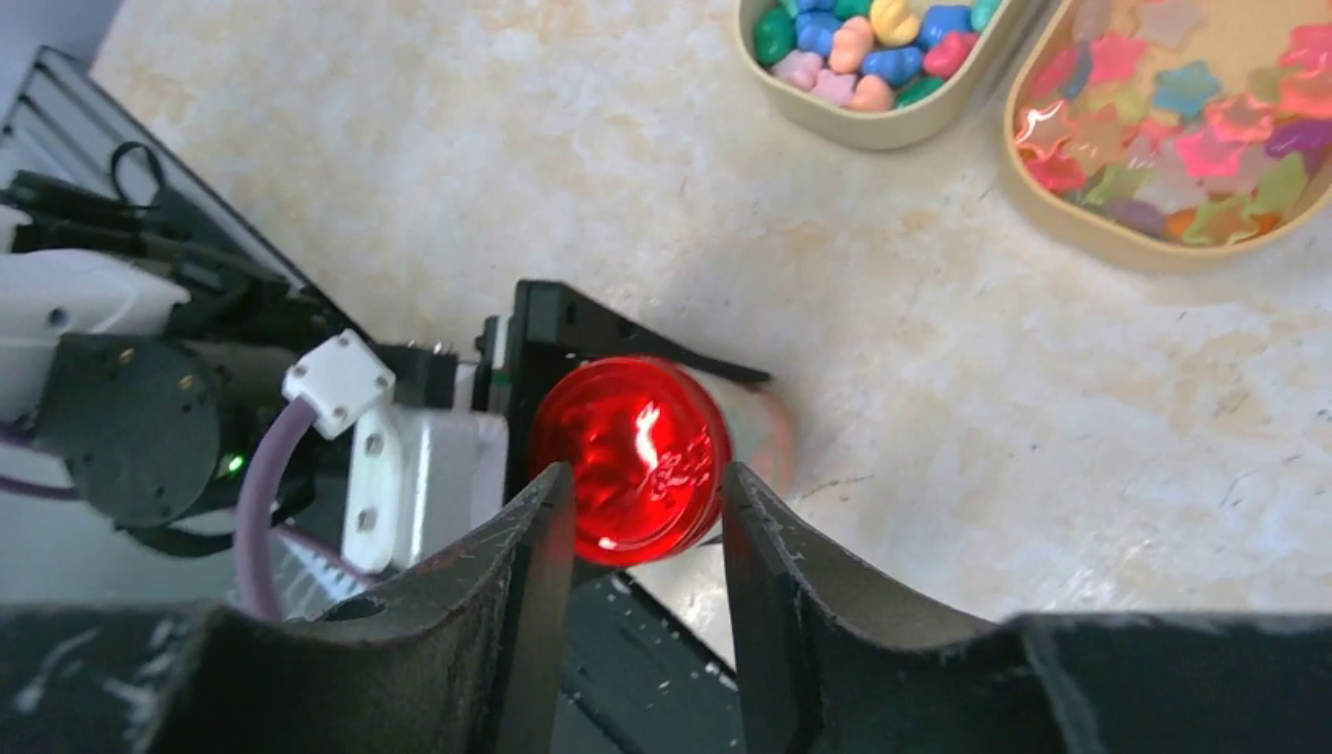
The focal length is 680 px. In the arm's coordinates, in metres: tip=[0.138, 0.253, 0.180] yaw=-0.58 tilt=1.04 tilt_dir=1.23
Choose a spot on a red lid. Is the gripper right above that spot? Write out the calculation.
Red lid: at (630, 423)
Where the gripper would land: (796, 473)
Error right in the image ~ -0.025 m
Error up in the image ~ 0.015 m
Image right, in the arm's axes = (cos(yaw), sin(yaw)) = (cos(-0.58), sin(-0.58)) = (0.836, -0.548)
Image up, in the arm's axes = (-sin(yaw), cos(yaw)) = (0.548, 0.836)
Move = error right * image right + error up * image up = -0.025 * (0.836, -0.548) + 0.015 * (0.548, 0.836) = (-0.013, 0.026) m
New position = tip + move = (0.138, 0.253) + (-0.013, 0.026) = (0.125, 0.279) m
Distance to move = sqrt((-0.013)**2 + 0.026**2) = 0.029 m
Lined up (within 0.02 m)? 0.029 >= 0.02, so no
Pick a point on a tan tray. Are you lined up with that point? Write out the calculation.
Tan tray: at (1241, 40)
Where the gripper would land: (796, 473)
Error right in the image ~ 0.172 m
Error up in the image ~ 0.159 m
Image right, in the arm's axes = (cos(yaw), sin(yaw)) = (cos(-0.58), sin(-0.58)) = (0.836, -0.548)
Image up, in the arm's axes = (-sin(yaw), cos(yaw)) = (0.548, 0.836)
Move = error right * image right + error up * image up = 0.172 * (0.836, -0.548) + 0.159 * (0.548, 0.836) = (0.231, 0.039) m
New position = tip + move = (0.138, 0.253) + (0.231, 0.039) = (0.369, 0.292) m
Distance to move = sqrt(0.231**2 + 0.039**2) = 0.234 m
Lined up (within 0.02 m)? 0.234 >= 0.02, so no
